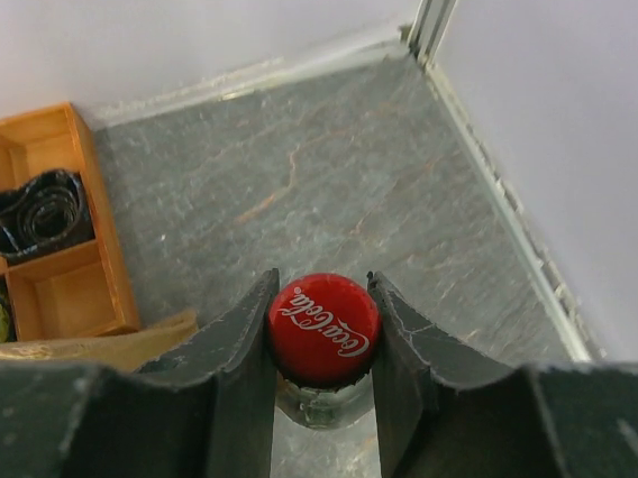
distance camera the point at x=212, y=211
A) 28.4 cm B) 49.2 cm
B
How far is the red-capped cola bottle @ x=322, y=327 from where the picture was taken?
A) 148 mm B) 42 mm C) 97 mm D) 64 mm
C
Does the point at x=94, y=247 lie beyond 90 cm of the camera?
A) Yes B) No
B
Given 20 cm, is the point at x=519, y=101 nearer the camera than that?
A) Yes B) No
B
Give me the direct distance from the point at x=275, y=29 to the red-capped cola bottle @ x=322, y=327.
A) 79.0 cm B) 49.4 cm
B
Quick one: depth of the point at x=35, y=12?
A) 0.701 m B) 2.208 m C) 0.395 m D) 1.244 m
C
